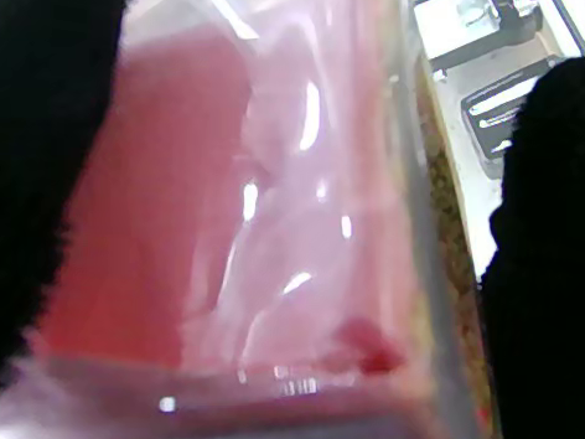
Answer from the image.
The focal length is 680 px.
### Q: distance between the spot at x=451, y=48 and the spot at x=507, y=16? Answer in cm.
Around 6.6 centimeters.

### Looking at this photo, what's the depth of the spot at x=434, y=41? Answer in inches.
Around 28.1 inches.

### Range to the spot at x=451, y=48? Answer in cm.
Around 70.0 centimeters.

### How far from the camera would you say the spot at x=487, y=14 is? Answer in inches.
Around 27.8 inches.

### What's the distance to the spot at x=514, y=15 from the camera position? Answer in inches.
Around 27.3 inches.

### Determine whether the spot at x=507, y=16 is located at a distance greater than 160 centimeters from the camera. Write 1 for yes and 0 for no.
0

